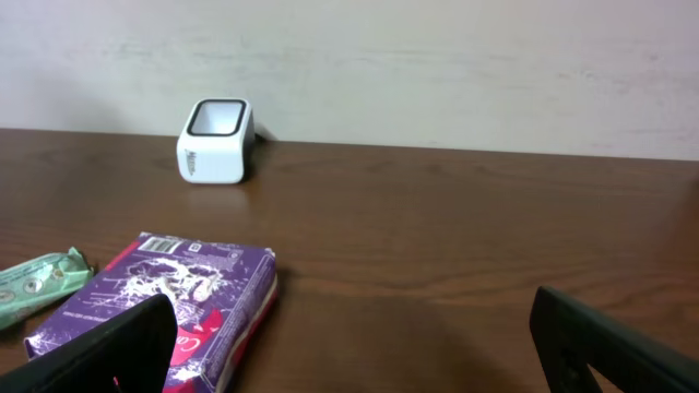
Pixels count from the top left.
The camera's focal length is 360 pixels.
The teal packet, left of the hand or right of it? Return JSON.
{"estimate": "left"}
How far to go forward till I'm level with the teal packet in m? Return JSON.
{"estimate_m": 0.162}
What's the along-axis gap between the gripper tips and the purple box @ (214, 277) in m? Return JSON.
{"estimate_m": 0.133}
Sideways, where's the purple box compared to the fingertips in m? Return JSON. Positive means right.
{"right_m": -0.095}
